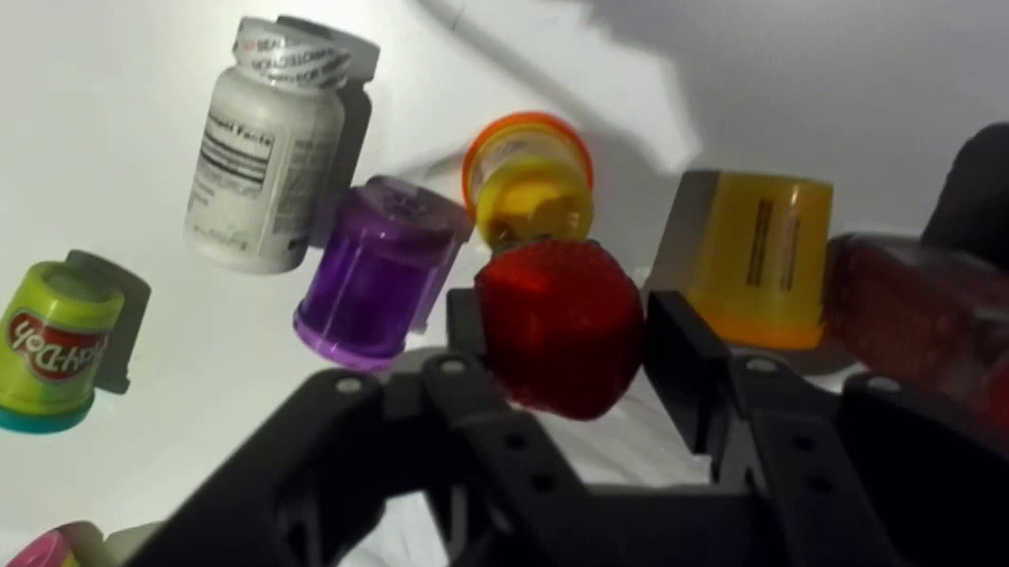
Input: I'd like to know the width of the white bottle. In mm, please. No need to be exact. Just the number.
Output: 44
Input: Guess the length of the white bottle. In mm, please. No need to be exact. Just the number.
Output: 86
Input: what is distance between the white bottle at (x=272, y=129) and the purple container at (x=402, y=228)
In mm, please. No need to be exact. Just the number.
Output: 55
